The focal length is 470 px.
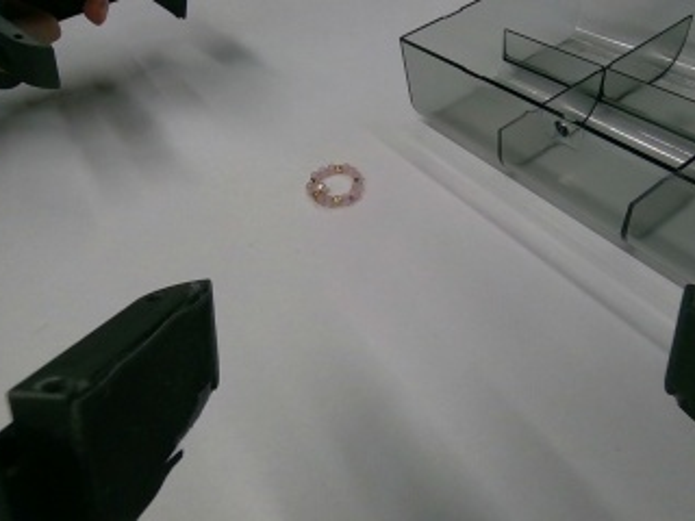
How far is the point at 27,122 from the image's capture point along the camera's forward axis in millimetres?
344

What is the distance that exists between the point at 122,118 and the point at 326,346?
23.8cm

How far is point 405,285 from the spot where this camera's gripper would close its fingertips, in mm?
64

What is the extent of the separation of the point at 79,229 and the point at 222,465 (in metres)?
0.16

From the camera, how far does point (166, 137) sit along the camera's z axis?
0.948ft

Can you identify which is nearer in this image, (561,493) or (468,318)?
(561,493)

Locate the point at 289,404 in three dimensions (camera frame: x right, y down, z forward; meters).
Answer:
(-0.018, 0.047, 0.157)

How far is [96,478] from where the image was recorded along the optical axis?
59mm

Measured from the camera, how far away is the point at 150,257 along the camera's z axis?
22.2cm

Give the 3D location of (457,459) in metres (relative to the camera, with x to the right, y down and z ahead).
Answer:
(0.031, 0.056, 0.131)

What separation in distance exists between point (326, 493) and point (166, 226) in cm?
15.1

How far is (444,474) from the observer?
5.10 inches

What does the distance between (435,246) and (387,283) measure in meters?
0.03

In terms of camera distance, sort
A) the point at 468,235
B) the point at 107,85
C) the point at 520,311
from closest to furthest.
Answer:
the point at 520,311 → the point at 468,235 → the point at 107,85

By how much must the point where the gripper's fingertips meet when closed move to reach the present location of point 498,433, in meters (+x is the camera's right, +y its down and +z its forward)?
(0.024, 0.043, 0.022)

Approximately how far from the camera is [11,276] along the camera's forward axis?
0.24 m

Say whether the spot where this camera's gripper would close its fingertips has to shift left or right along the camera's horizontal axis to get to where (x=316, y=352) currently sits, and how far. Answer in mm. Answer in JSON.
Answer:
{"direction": "left", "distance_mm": 30}

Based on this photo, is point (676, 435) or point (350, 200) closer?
point (676, 435)

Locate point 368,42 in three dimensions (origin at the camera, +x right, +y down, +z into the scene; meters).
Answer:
(0.014, -0.143, 0.308)

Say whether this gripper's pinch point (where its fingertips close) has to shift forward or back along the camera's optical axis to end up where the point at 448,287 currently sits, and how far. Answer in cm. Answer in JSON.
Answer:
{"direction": "forward", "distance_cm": 5.8}

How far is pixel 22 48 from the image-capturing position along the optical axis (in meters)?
0.22

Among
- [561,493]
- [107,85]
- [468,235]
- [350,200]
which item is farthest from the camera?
[107,85]

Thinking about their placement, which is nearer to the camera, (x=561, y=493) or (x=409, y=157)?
(x=561, y=493)

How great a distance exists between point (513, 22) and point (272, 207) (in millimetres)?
150

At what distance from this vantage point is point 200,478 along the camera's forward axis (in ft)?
0.49

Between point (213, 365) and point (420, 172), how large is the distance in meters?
0.15

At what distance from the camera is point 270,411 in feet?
0.52
